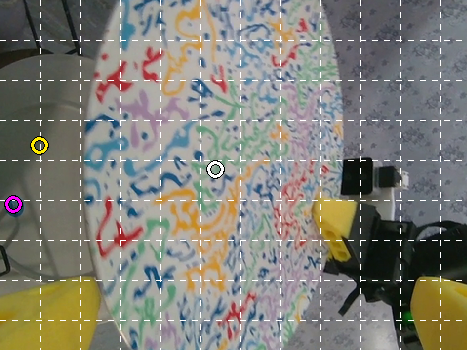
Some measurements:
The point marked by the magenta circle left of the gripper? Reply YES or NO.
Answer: YES.
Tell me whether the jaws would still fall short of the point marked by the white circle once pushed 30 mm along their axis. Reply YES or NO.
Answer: YES.
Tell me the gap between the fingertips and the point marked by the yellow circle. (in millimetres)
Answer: 272 mm.
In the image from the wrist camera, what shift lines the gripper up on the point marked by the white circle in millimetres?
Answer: 18 mm left, then 12 mm up.
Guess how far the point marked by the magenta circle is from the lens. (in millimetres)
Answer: 285 mm.
